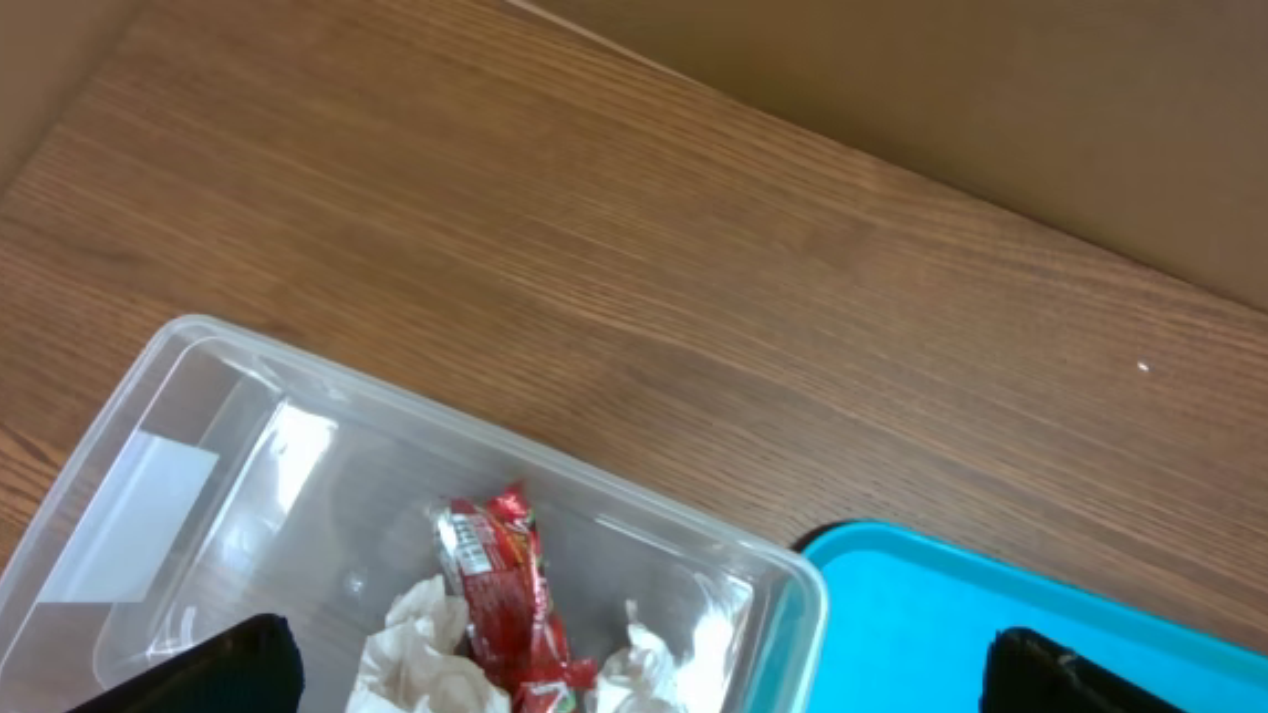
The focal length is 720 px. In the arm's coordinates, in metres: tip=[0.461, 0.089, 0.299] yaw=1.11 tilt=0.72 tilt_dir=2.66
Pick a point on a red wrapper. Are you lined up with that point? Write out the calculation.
Red wrapper: at (487, 534)
Going straight down, the gripper lands at: (627, 609)
Offset right in the image ~ -0.070 m
Offset up in the image ~ 0.036 m
Image right, in the arm's axes = (cos(yaw), sin(yaw)) = (cos(1.11), sin(1.11)) = (0.445, 0.896)
Image up, in the arm's axes = (-sin(yaw), cos(yaw)) = (-0.896, 0.445)
Move = offset right * image right + offset up * image up = -0.070 * (0.445, 0.896) + 0.036 * (-0.896, 0.445) = (-0.063, -0.047) m
New position = tip + move = (0.461, 0.089) + (-0.063, -0.047) = (0.398, 0.042) m
Distance to move = sqrt((-0.063)**2 + (-0.047)**2) = 0.079 m
Lined up (within 0.02 m)? 0.079 >= 0.02, so no
